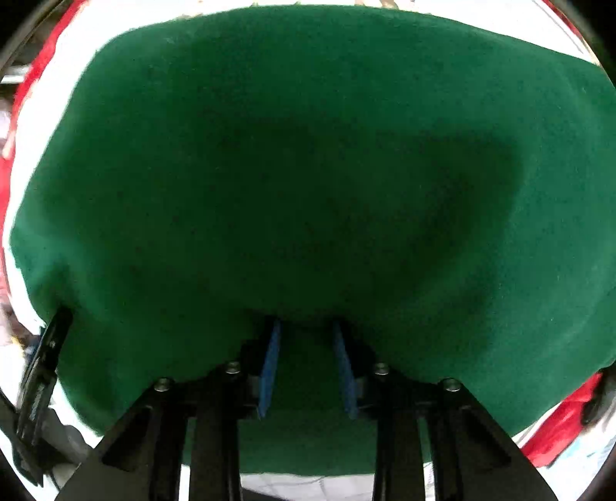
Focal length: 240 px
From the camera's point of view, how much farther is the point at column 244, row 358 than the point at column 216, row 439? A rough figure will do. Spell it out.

four centimetres

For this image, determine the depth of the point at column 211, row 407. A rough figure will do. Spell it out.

five centimetres

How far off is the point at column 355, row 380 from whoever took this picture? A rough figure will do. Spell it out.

seven centimetres

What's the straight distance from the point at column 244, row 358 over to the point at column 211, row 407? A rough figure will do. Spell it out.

three centimetres

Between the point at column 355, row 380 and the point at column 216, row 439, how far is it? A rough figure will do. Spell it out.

four centimetres

